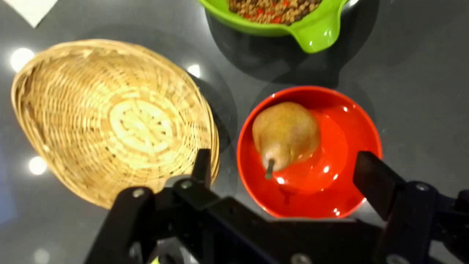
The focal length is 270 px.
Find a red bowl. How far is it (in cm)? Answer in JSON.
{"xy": [310, 191], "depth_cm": 30.9}
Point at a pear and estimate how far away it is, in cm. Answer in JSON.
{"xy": [285, 125], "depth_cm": 23.9}
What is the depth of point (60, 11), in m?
0.354
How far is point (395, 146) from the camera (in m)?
0.307
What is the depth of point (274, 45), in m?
0.318
